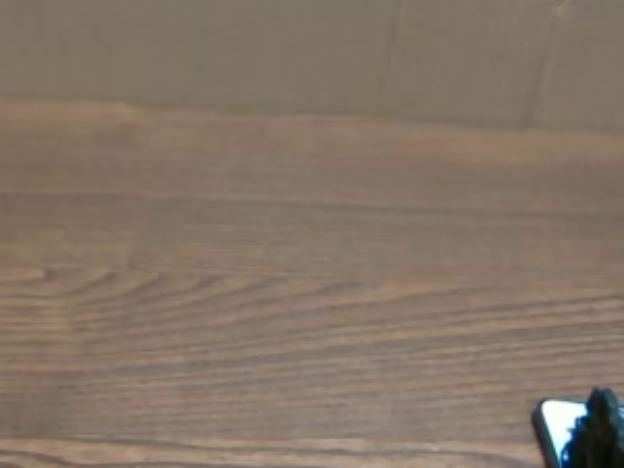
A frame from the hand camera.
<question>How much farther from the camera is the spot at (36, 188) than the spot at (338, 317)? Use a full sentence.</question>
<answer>How much farther the spot at (36, 188) is than the spot at (338, 317) from the camera: 7.2 centimetres.</answer>
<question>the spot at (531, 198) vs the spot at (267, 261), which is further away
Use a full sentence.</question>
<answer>Comparing the spot at (267, 261) and the spot at (531, 198), the more distant object is the spot at (531, 198).</answer>
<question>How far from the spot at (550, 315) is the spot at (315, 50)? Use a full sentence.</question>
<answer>The distance from the spot at (315, 50) to the spot at (550, 315) is 30.8 centimetres.</answer>
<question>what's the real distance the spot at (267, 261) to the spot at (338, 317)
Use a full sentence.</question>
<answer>The segment joining the spot at (267, 261) and the spot at (338, 317) has a length of 6.2 centimetres.</answer>
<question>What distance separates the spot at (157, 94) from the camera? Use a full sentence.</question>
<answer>Seen from the camera, the spot at (157, 94) lies at a depth of 59.3 centimetres.</answer>
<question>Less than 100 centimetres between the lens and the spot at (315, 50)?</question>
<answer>Yes</answer>
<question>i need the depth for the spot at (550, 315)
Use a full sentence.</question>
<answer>The range from the camera to the spot at (550, 315) is 40.9 centimetres.</answer>
